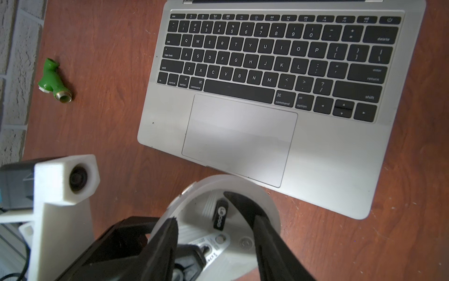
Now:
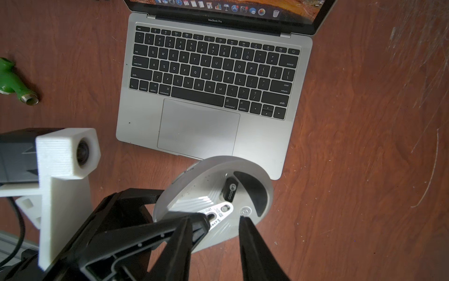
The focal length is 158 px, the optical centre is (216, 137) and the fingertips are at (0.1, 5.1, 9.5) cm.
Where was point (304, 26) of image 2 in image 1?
out of view
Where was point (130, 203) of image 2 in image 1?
[130, 232]
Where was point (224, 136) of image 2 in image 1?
[273, 144]
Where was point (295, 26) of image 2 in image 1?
out of view
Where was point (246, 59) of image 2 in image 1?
[309, 38]
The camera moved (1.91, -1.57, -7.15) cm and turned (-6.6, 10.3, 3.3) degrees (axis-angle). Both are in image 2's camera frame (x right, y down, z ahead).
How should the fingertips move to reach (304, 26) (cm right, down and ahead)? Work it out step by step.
In image 1: out of view, so can't triangulate
Depth ~ 22.4 cm
Right of the camera ~ 12.5 cm
Down from the camera ~ -14.7 cm
From the fingertips = (right, down, depth) - fingertips = (12.5, -14.7, 22.4) - (0.1, 5.1, 9.5) = (12.4, -19.8, 12.9) cm
Between the fingers? no
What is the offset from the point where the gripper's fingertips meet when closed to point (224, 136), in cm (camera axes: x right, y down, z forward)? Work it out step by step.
In image 1: (273, 144)
Lens distortion: small
Without the rotation = (273, 144) rotated by (6.6, -10.3, -3.3) degrees = (242, 123)
Shift in x = 242 - 224 = 18 px
Pixels from centre = 242 - 216 = 26 px
Depth = (focal length * move right - pixels from centre * move ahead) / shift = (158 * 1.91 - 26 * (-7.15)) / 18 = (301.78 - (-185.9)) / 18 = 487.68 / 18 = 27.1 cm
Right of the camera = (x - centre x) * depth / focal length = (224 - 216) * 27.1 / 158 = 1.4 cm
Down from the camera = (y - centre y) * depth / focal length = (136 - 137) * 27.1 / 158 = -0.2 cm
From the fingertips = (right, down, depth) - fingertips = (1.4, -0.2, 27.1) - (0.1, 5.1, 9.5) = (1.3, -5.3, 17.6) cm
Between the fingers? no
